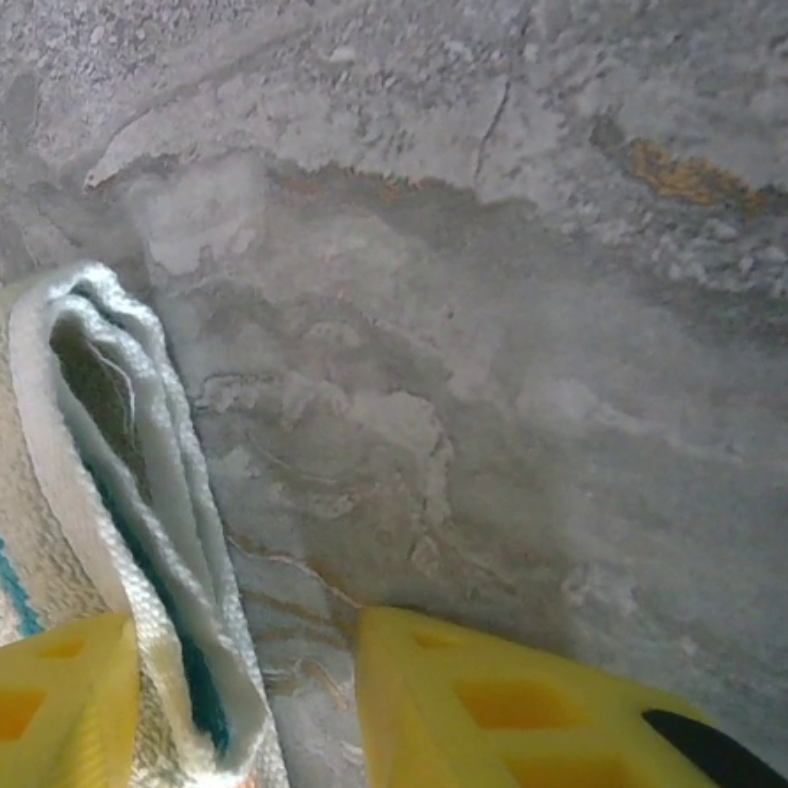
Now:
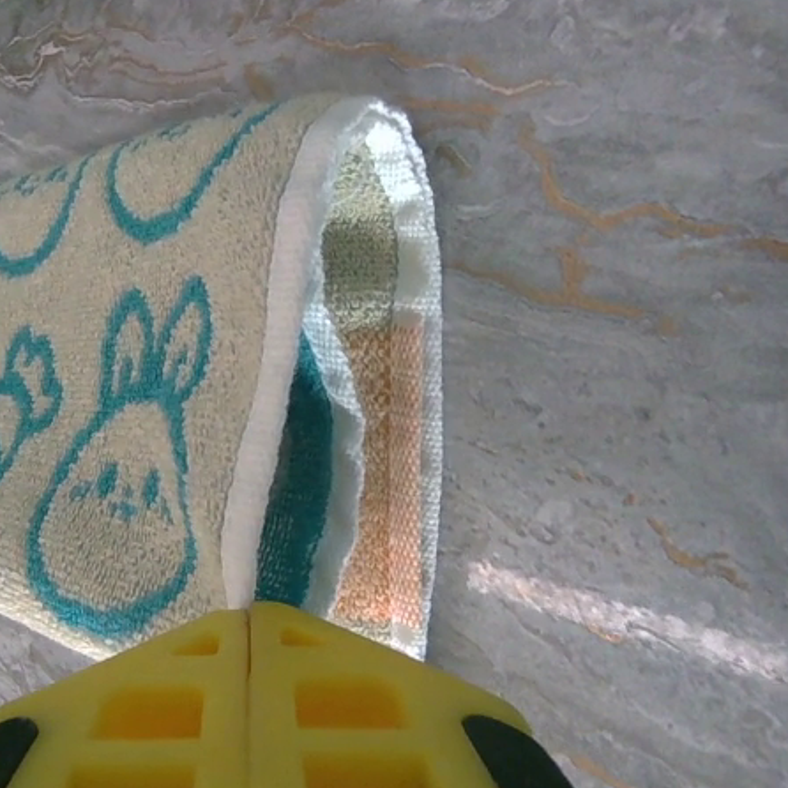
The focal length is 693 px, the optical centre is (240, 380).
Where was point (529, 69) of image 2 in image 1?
[393, 593]
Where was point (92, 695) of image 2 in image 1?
on the gripper
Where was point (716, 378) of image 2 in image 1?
out of view
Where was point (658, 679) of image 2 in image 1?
out of view
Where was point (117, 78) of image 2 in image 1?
out of view
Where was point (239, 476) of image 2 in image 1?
moved
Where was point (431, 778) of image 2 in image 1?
on the gripper
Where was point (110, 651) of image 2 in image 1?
moved
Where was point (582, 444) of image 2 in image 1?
out of view
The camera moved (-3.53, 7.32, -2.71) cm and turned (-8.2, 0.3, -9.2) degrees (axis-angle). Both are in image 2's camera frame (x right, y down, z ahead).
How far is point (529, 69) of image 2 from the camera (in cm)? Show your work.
In image 1: (393, 593)
Lens distortion: small
Without the rotation = (393, 593) rotated by (8.2, -0.3, 9.2) degrees = (357, 509)
Disparity in y = 509 - 69 = 440 px
Pixels from centre = 509 - 380 = 129 px
Depth = (focal length * move down - pixels from centre * move ahead) / disparity = (693 * 7.32 - 129 * (-2.71)) / 440 = (5072.76 - (-349.59)) / 440 = 5422.35 / 440 = 12.3 cm
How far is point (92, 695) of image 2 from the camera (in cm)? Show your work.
In image 1: it moves with the camera, so can't triangulate
Estimated depth ~ 6.9 cm
